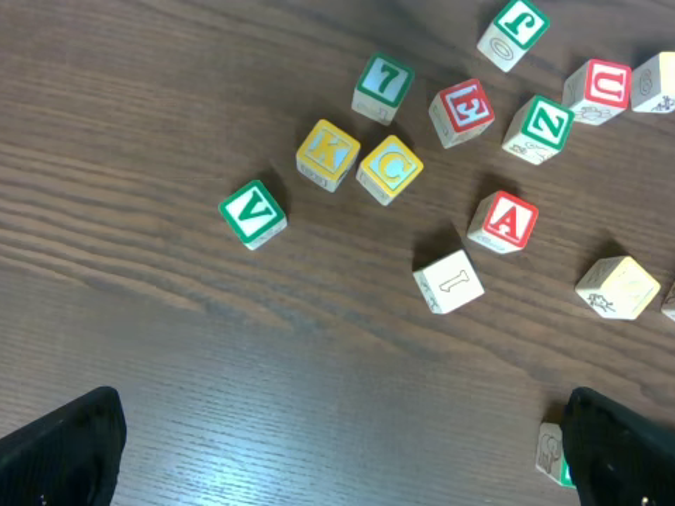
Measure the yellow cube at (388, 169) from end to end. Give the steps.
Real span ≈ 3.7 cm
Opposite edges: (368, 190), (409, 149)
Apparent span = sqrt((409 - 368)^2 + (190 - 149)^2) = 58 px
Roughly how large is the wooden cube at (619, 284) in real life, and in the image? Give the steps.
Real span ≈ 3.9 cm
Opposite edges: (596, 310), (639, 265)
Apparent span = sqrt((639 - 596)^2 + (310 - 265)^2) = 62 px
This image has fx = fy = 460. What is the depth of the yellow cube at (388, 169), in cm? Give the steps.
Depth = focal length * real span / apparent span = 460 * 3.7 / 58 = 29.3 cm
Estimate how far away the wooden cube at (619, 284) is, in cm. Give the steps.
Depth = focal length * real span / apparent span = 460 * 3.9 / 62 = 28.9 cm
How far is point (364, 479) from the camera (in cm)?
29.1
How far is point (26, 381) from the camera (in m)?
0.283
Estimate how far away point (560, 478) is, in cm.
28.0
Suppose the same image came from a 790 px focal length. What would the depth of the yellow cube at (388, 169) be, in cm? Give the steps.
Depth = focal length * real span / apparent span = 790 * 3.7 / 58 = 50.4 cm
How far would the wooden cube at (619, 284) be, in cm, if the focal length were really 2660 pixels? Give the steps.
Depth = focal length * real span / apparent span = 2660 * 3.9 / 62 = 167.3 cm
